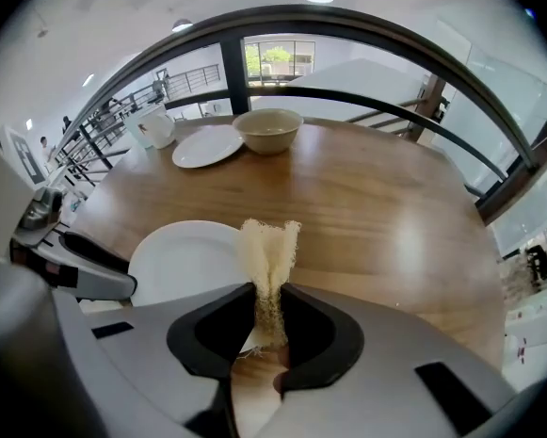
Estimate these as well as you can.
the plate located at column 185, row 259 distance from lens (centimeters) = 13.7
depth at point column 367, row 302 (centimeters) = 11.4
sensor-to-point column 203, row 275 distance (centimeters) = 13.0
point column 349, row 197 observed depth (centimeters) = 18.0
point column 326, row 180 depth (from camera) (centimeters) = 19.6
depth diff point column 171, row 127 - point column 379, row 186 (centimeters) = 6.7
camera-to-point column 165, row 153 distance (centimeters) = 26.7
